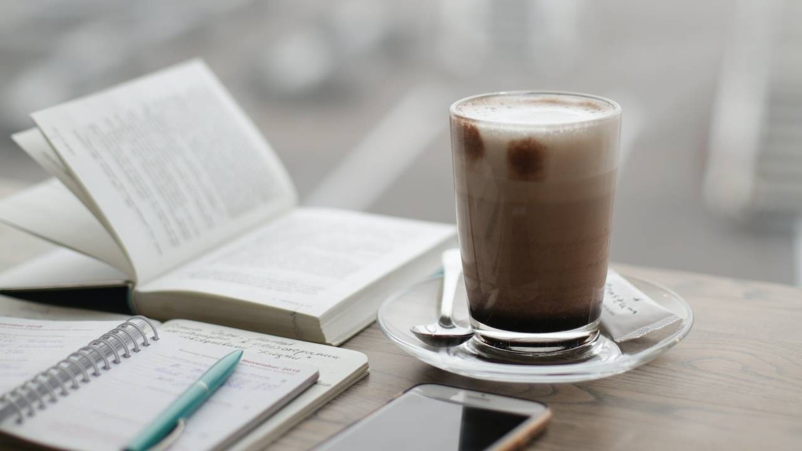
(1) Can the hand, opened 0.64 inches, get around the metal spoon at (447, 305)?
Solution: No
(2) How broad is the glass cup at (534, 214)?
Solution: 2.6 inches
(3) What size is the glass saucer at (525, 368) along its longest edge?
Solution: 5.0 inches
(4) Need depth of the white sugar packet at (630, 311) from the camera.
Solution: 20.7 inches
